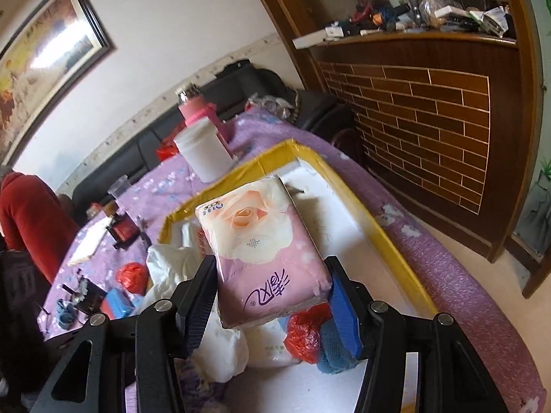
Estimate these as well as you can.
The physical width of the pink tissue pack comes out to 0.05 m.
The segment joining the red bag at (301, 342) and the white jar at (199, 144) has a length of 0.37 m.
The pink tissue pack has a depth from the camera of 0.10 m.
